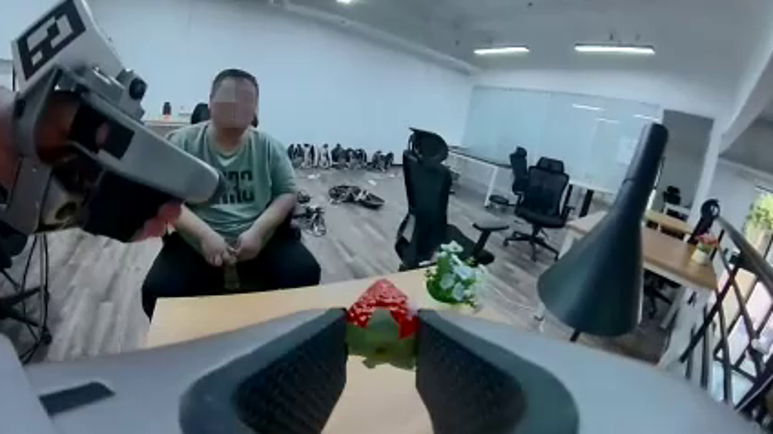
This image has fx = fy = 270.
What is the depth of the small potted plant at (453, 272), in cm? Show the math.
Physical size ≈ 10.7 cm
Opposite edges: (432, 269), (480, 278)
Size in the image = √((480 - 432)² + (278 - 269)²) = 49 px
Distance = focal length × physical size / size in the image = 270 × 10.7 / 49 = 59.0 cm
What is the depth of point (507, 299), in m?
1.983
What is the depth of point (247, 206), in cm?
106.7
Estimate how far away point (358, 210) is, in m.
3.410
